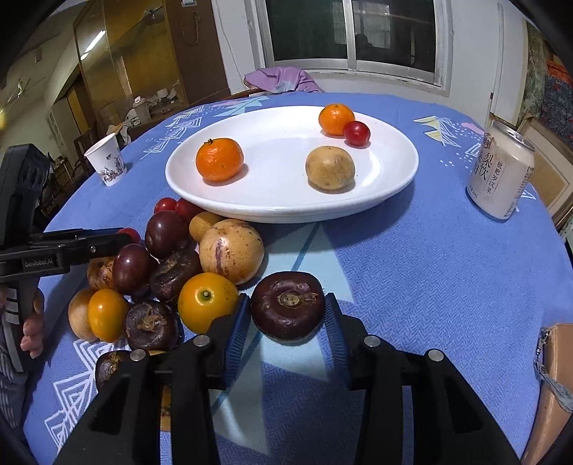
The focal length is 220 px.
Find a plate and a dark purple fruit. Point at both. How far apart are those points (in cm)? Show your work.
Plate: at (271, 189), depth: about 18.9 cm
Dark purple fruit: at (287, 302), depth: about 11.1 cm
Difference across the image: about 7.9 cm
Depth difference = 18.9 - 11.1 = 7.8 cm
Distance = sqrt(difference across the image^2 + depth difference^2) = sqrt(7.9^2 + 7.8^2) = 11.1 cm
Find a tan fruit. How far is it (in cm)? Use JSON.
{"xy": [203, 220], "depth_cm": 15.5}
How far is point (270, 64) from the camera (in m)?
1.12
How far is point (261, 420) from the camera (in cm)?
8.7
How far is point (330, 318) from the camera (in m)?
0.10
